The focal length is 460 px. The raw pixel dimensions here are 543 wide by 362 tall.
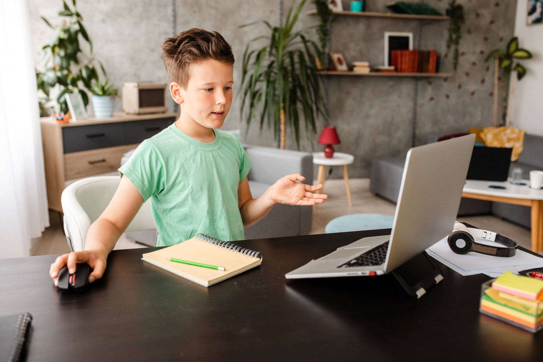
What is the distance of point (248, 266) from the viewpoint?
0.97 meters

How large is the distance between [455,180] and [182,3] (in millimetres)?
4175

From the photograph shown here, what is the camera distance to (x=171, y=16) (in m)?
4.50

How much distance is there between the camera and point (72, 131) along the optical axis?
339 centimetres

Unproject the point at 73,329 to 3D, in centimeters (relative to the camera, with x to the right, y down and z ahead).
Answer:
(-32, 24, 75)

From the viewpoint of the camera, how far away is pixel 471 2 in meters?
5.45

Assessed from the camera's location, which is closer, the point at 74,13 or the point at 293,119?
the point at 74,13

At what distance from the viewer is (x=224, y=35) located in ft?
15.6

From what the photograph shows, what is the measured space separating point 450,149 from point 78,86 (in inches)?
155

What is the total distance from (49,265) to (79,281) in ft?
0.57

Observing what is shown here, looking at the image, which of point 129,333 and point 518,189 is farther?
point 518,189

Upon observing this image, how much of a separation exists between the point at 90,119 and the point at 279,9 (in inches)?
94.2

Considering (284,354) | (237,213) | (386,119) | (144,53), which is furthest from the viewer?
(386,119)

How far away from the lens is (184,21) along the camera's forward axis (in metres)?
4.57

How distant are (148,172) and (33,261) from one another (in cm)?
34

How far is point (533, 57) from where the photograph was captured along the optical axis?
5.34 m

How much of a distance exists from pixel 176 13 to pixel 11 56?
1.96 metres

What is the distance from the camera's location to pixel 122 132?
377 cm

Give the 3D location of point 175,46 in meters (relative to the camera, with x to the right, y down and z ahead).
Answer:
(-0.26, -0.36, 1.24)

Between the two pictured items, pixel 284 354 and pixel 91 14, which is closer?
pixel 284 354

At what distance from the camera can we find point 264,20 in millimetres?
4883

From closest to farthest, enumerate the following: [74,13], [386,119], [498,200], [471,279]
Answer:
1. [471,279]
2. [498,200]
3. [74,13]
4. [386,119]

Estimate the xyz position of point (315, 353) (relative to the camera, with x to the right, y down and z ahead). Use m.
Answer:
(0.07, 0.26, 0.69)
